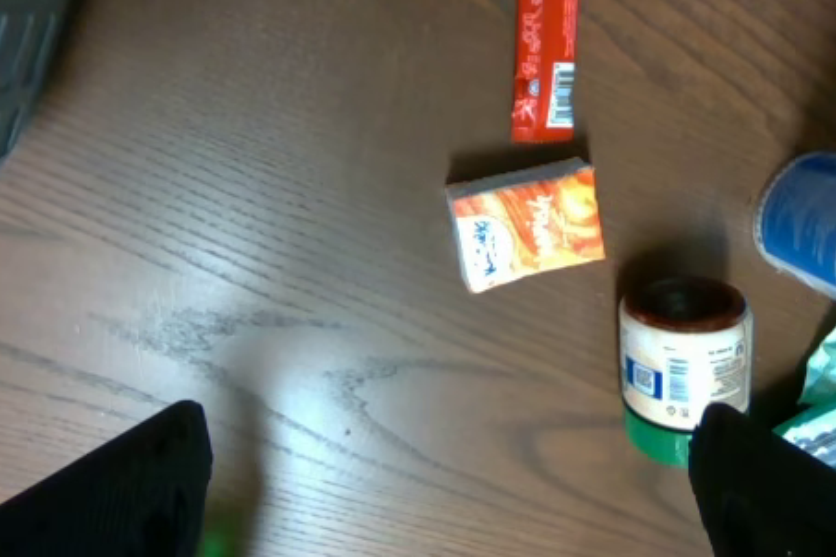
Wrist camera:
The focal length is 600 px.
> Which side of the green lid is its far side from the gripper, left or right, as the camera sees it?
right
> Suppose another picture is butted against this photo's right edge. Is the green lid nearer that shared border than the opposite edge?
yes
